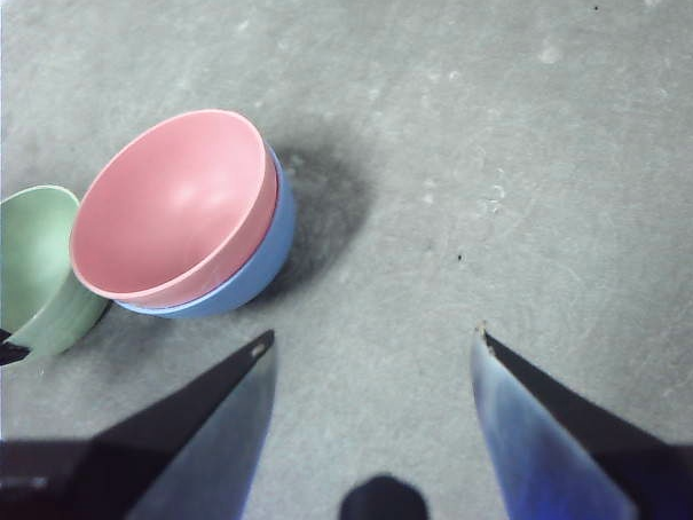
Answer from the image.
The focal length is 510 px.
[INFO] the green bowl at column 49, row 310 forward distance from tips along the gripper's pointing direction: 7 inches.
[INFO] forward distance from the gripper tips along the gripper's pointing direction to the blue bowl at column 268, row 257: 7 inches.
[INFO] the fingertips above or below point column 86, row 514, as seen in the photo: Above.
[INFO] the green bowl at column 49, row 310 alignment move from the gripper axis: Left by 8 inches / down by 4 inches.
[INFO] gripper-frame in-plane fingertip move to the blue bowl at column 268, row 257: Left by 3 inches / down by 2 inches.
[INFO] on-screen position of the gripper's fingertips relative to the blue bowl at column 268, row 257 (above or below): Below.
